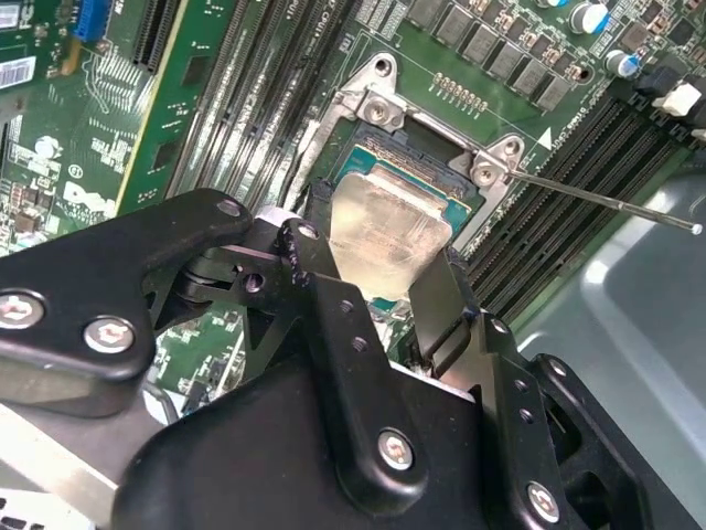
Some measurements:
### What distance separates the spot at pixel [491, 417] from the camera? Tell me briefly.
About 3.3 in from the camera.

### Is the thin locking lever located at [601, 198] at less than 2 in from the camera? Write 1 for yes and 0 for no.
0

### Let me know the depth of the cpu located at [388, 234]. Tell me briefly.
Approximately 5.8 in.

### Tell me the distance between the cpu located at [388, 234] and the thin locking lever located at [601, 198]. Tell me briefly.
Straight line: 2.5 in.

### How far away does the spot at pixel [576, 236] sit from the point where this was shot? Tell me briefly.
7.1 in, roughly.

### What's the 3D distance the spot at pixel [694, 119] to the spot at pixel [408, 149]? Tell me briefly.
Roughly 3.6 in in a straight line.

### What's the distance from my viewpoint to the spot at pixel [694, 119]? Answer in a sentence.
I'd estimate 5.5 in.

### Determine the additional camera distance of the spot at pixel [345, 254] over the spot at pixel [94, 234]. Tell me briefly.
3.0 in behind.

